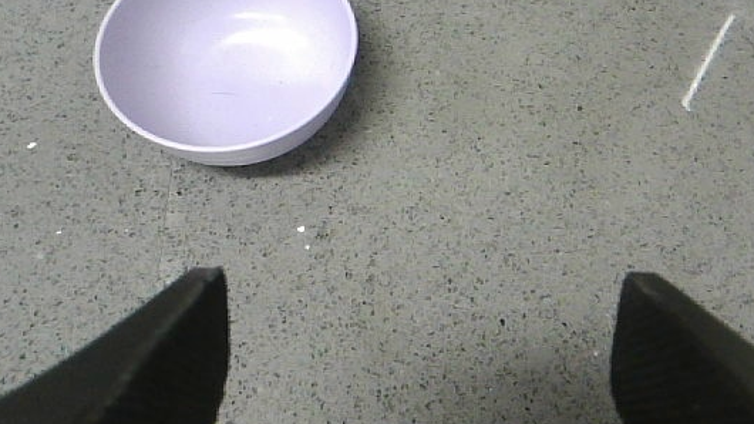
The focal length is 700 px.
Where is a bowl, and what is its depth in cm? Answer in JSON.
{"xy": [224, 54], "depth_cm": 41.7}
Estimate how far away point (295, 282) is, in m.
0.366
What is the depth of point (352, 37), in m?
0.372
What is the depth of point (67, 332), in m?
0.353
